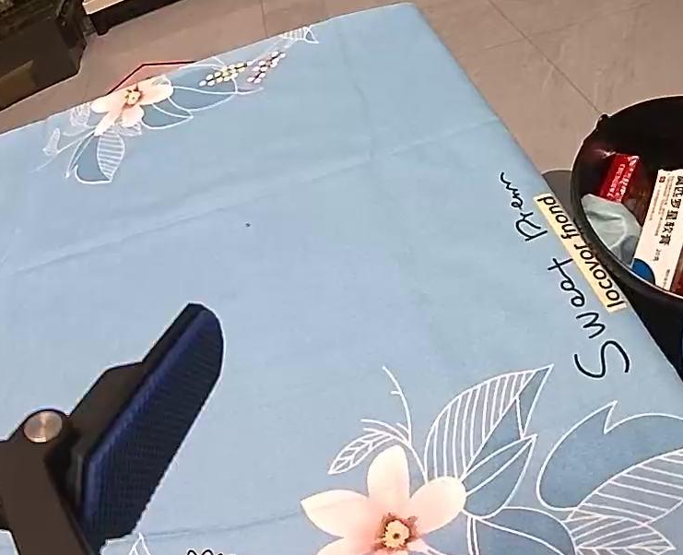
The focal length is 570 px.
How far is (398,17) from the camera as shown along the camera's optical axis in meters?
0.58

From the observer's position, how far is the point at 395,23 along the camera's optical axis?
0.58 metres

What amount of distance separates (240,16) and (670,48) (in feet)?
4.11

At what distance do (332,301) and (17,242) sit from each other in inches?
13.80

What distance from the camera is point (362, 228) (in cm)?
41.7

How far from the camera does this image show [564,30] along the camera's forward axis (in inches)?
46.95

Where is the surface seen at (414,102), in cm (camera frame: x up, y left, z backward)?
(15.6, -6.4, -48.7)

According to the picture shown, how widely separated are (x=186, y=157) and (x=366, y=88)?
18.5cm

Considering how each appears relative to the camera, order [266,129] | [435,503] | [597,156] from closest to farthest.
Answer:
[435,503], [597,156], [266,129]

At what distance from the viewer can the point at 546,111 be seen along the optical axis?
1.05 metres

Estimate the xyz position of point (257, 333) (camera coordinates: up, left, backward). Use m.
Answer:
(-0.039, 0.057, -0.385)

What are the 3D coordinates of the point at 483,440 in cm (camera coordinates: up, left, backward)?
(-9.4, -7.5, -30.4)

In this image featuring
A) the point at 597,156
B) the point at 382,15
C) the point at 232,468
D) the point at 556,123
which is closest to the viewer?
the point at 232,468

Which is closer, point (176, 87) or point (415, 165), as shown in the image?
point (415, 165)

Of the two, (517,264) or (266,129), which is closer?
(517,264)

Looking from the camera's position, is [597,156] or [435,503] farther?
[597,156]

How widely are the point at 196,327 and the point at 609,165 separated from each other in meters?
0.42

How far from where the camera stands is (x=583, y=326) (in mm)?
323

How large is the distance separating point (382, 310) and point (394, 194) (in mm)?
102

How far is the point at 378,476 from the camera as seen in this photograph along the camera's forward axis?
30.9cm

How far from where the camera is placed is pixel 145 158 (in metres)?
0.54

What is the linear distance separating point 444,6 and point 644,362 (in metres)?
1.33

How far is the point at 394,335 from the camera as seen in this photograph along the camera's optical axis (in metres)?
0.36
